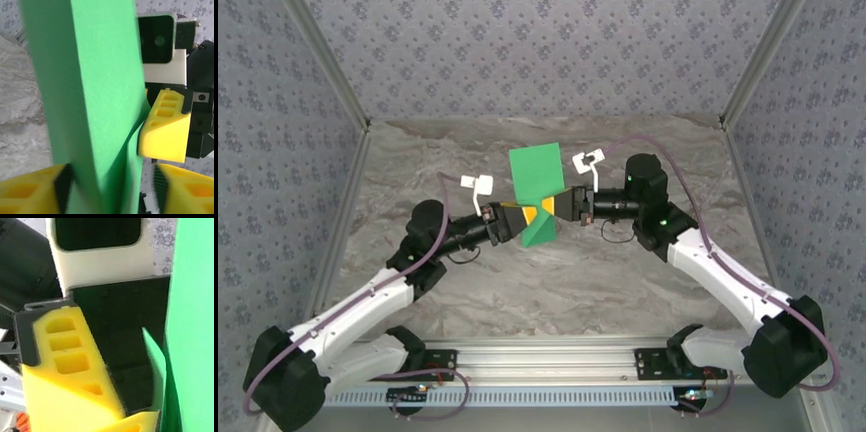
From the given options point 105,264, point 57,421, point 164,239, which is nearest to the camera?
point 57,421

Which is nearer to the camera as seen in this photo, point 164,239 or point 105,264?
point 105,264

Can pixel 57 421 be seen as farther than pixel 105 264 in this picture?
No

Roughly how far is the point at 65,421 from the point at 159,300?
0.086 metres

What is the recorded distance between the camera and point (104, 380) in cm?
11.9

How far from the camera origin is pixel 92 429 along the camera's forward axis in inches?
4.47

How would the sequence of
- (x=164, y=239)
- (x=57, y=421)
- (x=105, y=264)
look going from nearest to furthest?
(x=57, y=421) < (x=105, y=264) < (x=164, y=239)

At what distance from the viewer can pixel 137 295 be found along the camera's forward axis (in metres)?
0.180

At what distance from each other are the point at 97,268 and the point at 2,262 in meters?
0.084

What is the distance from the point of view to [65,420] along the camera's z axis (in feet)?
0.392

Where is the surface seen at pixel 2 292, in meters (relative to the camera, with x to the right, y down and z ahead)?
(-0.065, -0.021, 0.242)

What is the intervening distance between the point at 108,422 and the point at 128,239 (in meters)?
0.094

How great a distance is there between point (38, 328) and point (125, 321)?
52 millimetres

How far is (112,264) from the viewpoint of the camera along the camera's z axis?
0.178 m

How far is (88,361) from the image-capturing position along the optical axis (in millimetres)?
127

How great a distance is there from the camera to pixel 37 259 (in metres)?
0.242

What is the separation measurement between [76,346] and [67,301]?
0.036 m

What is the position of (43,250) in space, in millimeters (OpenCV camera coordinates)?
(-42, -49, 246)

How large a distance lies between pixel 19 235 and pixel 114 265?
0.300ft

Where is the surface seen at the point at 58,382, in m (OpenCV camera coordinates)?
(-0.014, 0.018, 0.119)

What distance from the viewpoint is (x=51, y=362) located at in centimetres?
12.7

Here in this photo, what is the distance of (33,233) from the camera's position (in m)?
0.249
